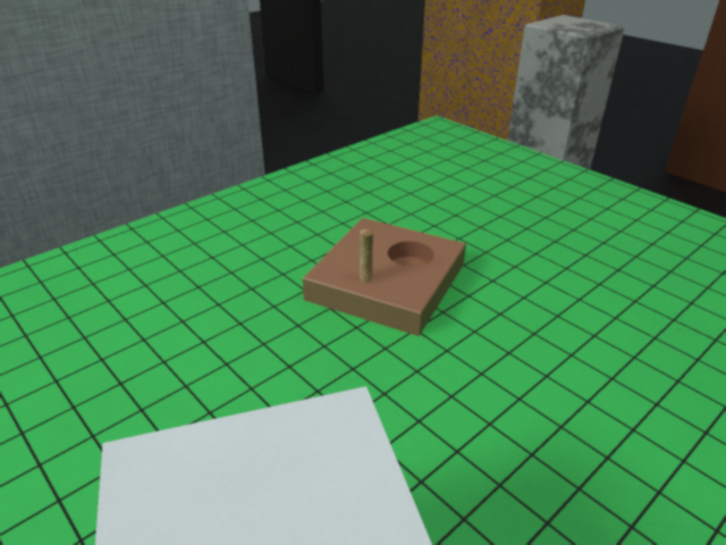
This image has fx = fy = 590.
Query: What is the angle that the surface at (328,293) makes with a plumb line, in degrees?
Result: 0
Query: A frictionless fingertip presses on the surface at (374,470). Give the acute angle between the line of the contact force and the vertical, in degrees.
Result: 0
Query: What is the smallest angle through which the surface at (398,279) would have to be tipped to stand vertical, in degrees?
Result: 90
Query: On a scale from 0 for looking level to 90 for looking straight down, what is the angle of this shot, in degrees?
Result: 35
